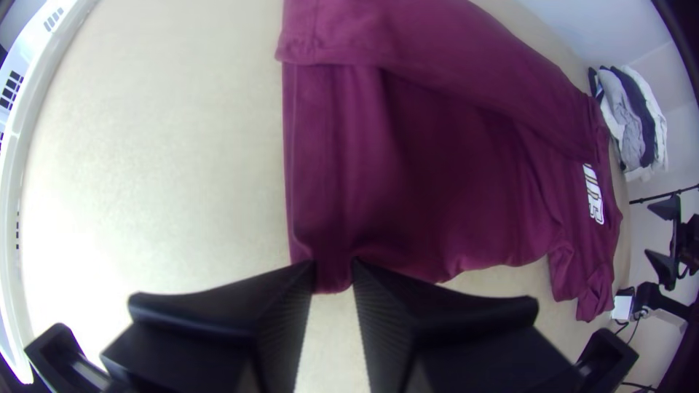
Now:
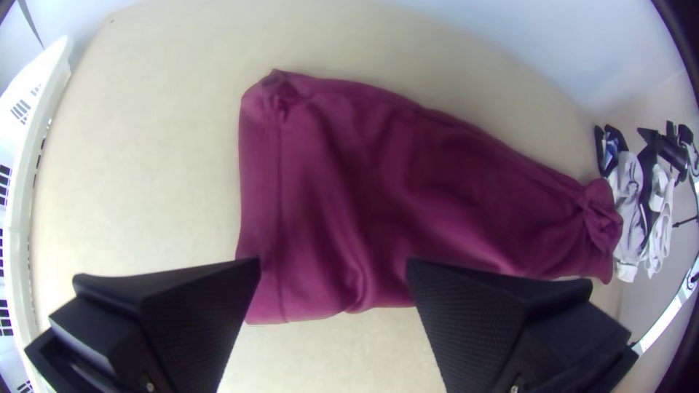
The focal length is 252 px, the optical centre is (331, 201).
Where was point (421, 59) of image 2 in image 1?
out of view
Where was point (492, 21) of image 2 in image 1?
out of view
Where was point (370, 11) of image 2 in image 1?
out of view
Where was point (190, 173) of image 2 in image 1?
out of view
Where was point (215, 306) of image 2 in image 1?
on the gripper
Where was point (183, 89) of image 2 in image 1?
out of view
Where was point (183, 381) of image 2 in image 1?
on the gripper
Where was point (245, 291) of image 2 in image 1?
on the gripper
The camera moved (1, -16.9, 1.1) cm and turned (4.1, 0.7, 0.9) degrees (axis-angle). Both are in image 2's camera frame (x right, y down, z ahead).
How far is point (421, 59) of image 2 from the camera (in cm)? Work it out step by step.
In image 1: out of view, so can't triangulate
Depth ≈ 22.0 cm
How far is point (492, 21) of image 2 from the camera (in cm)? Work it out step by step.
In image 1: out of view, so can't triangulate
Depth ≈ 30.8 cm
